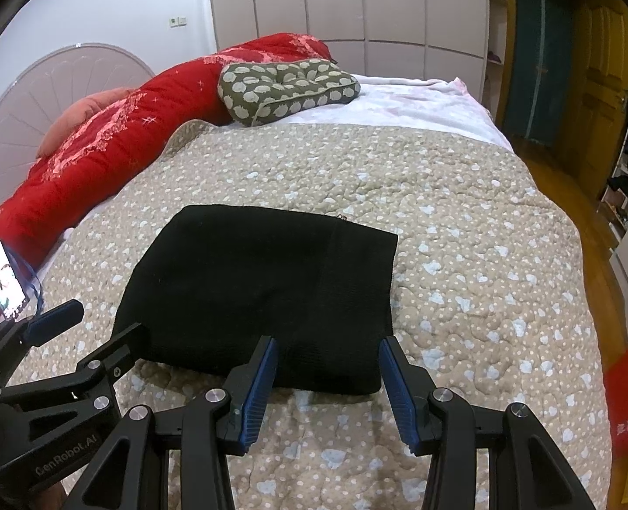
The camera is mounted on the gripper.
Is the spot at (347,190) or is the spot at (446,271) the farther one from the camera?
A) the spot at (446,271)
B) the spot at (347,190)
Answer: B)
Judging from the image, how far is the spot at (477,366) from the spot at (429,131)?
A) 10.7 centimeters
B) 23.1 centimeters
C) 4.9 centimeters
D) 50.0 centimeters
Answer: D)
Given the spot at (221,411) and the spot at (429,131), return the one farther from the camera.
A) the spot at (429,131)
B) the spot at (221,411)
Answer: A)
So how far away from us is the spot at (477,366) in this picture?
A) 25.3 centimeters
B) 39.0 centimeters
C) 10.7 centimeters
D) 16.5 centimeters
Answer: D)
